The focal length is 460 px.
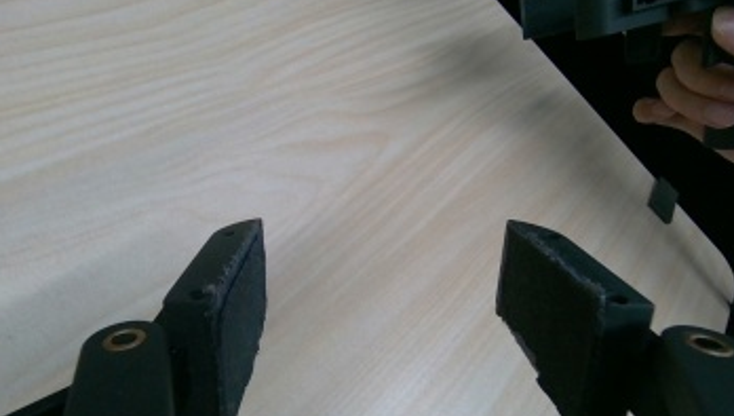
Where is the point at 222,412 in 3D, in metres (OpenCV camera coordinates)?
(-0.023, 0.033, 0.071)

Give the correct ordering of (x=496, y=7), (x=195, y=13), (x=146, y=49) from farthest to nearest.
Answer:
(x=496, y=7), (x=195, y=13), (x=146, y=49)

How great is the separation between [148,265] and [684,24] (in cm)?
29.7

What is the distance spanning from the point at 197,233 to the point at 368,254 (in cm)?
7.6

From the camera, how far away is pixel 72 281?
0.15m

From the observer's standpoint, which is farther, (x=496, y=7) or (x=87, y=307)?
(x=496, y=7)

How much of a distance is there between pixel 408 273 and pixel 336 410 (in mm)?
72

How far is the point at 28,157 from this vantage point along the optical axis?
16.0cm

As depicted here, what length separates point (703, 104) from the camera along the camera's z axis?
27.1cm

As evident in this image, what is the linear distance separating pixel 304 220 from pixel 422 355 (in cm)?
7.8

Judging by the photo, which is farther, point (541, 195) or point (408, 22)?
point (408, 22)

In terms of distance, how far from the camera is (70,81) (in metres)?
0.18

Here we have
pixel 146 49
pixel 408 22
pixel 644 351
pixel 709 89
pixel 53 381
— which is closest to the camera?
pixel 644 351

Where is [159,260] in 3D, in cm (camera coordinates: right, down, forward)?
(-7.7, 1.9, 16.4)

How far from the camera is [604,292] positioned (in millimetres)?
71

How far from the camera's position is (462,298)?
0.22 meters

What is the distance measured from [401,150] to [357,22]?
3.79 inches

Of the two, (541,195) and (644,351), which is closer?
(644,351)

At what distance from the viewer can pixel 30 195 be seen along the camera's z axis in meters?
0.15

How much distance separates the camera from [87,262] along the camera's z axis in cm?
15.2

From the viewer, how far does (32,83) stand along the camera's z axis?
173 millimetres

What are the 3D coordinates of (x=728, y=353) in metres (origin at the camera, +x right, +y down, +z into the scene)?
(0.050, 0.020, 0.064)

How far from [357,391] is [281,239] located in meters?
0.07
